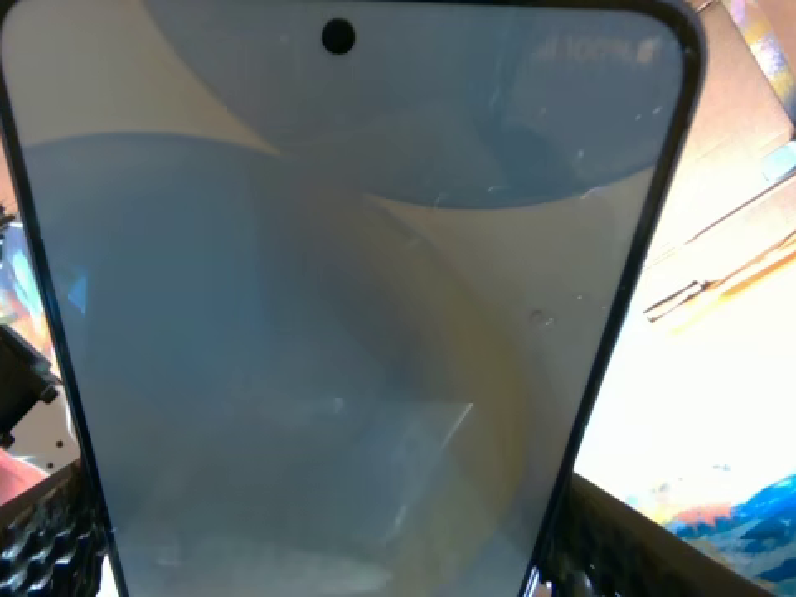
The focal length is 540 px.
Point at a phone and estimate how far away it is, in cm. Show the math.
Pixel: (342, 184)
Opposite edges: (43, 298), (627, 298)
Apparent size = 627 − 43 = 584 px
Real size ≈ 7.7 cm
Depth = focal length × real size / apparent size = 540 × 7.7 / 584 = 7.1 cm
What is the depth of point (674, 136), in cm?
6.1
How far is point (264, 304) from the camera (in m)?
0.072
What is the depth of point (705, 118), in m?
0.803
